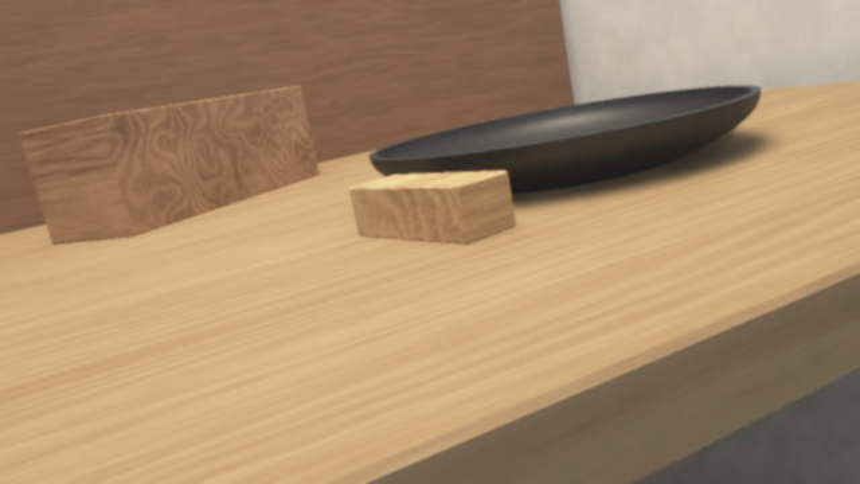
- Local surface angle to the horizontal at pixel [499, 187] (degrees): 90 deg
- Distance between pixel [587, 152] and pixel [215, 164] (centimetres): 35.2 cm
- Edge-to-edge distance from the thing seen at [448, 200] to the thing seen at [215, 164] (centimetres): 23.6 cm
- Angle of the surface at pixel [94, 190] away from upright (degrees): 0 deg
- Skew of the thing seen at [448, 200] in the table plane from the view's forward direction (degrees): 38 deg
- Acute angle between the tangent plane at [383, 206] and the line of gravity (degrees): 0 deg
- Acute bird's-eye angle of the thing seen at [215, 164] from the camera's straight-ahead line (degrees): 30 deg
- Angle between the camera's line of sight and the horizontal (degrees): 12 deg
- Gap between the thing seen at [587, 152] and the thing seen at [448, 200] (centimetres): 1.4 cm
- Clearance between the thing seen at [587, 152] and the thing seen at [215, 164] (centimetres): 17.0 cm
